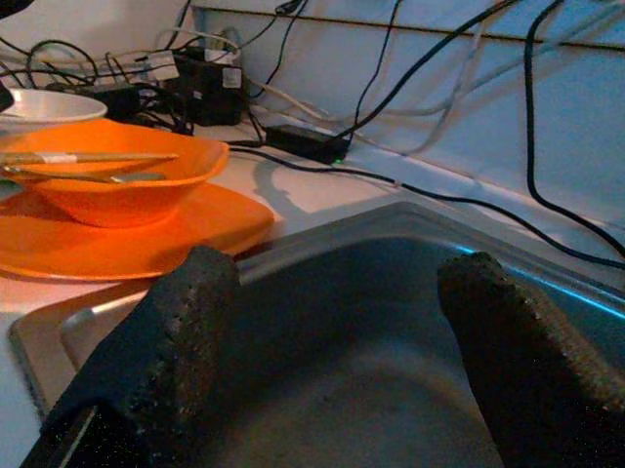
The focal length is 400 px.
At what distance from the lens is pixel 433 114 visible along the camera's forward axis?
0.49 meters

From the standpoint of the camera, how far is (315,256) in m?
0.36

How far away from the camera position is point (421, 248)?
1.349ft

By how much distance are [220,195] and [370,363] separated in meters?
0.25

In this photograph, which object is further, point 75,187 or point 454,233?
point 454,233

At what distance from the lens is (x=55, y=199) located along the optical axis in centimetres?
29.4

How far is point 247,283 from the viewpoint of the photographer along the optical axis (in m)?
0.31

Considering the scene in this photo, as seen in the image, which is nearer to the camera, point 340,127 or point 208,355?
point 208,355

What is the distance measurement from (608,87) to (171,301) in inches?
17.27

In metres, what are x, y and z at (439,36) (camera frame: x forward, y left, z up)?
(0.452, -0.150, 0.224)

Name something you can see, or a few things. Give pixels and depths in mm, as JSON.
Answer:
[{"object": "orange bowl", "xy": [125, 204], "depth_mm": 298}, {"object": "orange plate", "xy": [127, 239], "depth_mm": 319}]

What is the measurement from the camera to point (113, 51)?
0.77 meters

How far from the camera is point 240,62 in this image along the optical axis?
2.473 feet

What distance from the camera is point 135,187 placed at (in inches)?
10.92

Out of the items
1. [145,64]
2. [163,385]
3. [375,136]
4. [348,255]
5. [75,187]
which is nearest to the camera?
[163,385]

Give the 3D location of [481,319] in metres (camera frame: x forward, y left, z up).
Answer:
(0.084, -0.037, -0.019)

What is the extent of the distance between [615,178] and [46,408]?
18.82 inches

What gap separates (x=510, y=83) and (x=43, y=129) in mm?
476
